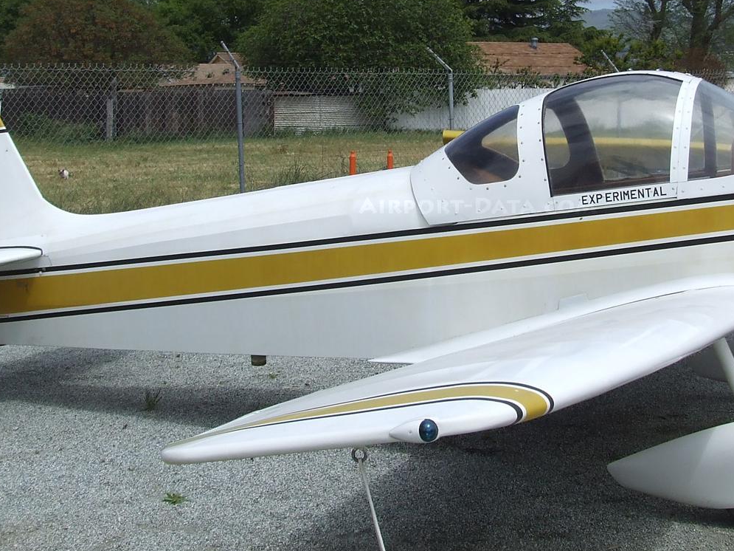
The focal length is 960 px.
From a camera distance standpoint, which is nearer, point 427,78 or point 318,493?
point 318,493

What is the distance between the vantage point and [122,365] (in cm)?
706

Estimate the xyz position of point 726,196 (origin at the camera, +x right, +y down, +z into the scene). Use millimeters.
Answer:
(1719, -376, 4409)

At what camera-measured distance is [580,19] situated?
75.9m

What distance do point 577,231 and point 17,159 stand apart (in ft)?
11.6

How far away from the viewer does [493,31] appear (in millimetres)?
69216

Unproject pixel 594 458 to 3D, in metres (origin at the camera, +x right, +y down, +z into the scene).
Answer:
(1.17, 0.94, 4.89)

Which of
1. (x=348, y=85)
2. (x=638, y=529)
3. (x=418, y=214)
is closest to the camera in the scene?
(x=638, y=529)

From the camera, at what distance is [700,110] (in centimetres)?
451

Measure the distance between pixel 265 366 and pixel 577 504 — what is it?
3073 millimetres

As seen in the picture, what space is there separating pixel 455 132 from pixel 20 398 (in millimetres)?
3414

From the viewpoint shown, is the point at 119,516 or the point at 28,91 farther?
the point at 28,91

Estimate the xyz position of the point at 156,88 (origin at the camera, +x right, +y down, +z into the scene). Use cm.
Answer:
(-386, -348, 1805)

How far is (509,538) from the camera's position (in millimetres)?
4058

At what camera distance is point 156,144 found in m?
17.6

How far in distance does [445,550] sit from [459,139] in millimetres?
2073

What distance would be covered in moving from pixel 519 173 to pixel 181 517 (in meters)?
2.24

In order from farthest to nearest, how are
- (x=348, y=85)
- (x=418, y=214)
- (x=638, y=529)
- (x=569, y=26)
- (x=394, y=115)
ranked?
(x=569, y=26)
(x=394, y=115)
(x=348, y=85)
(x=418, y=214)
(x=638, y=529)

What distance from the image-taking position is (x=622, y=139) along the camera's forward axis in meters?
4.55

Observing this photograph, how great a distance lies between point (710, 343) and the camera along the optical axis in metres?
3.72

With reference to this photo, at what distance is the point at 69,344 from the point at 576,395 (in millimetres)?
3663

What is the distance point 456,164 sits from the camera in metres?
4.88

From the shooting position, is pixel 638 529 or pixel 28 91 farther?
pixel 28 91
